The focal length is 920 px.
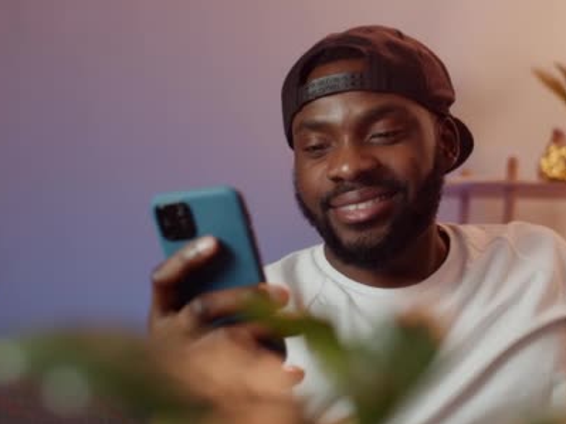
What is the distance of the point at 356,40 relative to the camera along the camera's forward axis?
104 centimetres

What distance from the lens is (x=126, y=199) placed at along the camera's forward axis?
3254 mm

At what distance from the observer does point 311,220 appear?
1.08m

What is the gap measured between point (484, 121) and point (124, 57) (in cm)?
150

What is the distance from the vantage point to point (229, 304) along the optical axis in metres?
0.38

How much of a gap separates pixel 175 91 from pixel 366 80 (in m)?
2.34

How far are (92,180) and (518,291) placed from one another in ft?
7.77

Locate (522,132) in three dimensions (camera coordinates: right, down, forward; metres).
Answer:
(1.00, -0.33, 3.78)

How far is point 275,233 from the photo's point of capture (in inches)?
136

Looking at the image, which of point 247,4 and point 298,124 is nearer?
point 298,124

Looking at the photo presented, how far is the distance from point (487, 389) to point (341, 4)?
9.16 ft

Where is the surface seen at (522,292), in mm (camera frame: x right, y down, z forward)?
(278, 94, 1051)

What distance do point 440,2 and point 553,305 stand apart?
2861mm

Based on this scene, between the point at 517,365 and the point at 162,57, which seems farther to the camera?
the point at 162,57

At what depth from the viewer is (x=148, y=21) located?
327cm

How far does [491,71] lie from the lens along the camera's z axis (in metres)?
3.78

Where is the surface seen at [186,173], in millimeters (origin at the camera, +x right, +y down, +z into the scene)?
(-345, -137, 3305)

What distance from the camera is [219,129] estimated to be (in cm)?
336

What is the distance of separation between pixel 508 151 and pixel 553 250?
2.74 m

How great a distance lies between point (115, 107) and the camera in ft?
10.6
